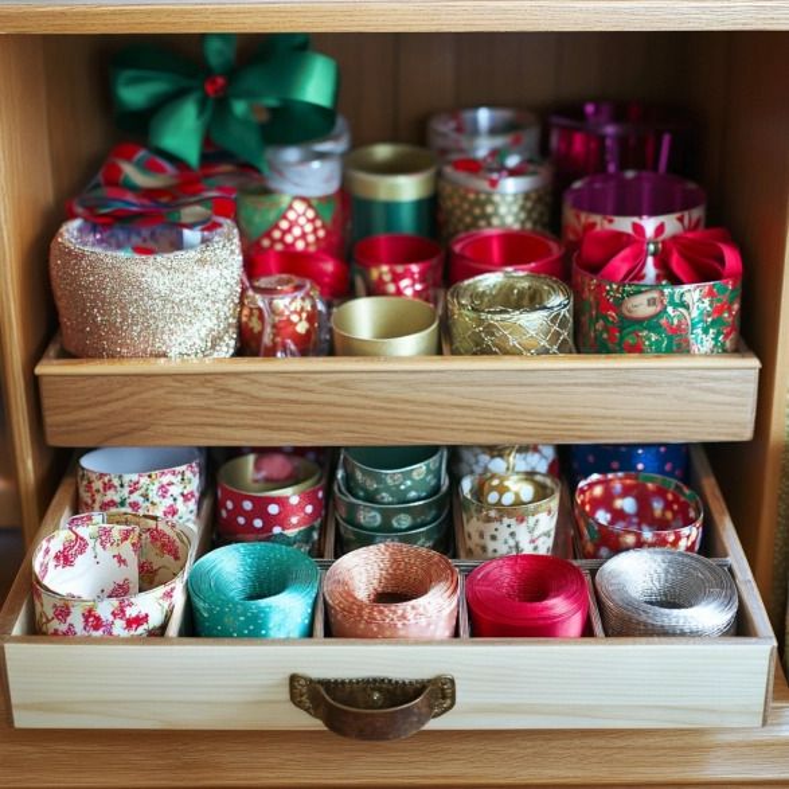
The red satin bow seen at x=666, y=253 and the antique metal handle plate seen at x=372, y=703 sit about 31 cm from each other.
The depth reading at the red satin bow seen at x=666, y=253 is 116 cm.
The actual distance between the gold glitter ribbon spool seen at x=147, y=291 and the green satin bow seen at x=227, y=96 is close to 19 cm.
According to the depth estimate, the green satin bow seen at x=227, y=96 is 125 cm from the camera.
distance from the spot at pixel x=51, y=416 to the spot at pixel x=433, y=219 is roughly 30 cm
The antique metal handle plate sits 103 cm from the camera.
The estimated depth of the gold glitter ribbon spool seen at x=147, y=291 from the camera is 111 cm.
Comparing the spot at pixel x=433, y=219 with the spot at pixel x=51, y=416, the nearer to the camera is the spot at pixel x=51, y=416.
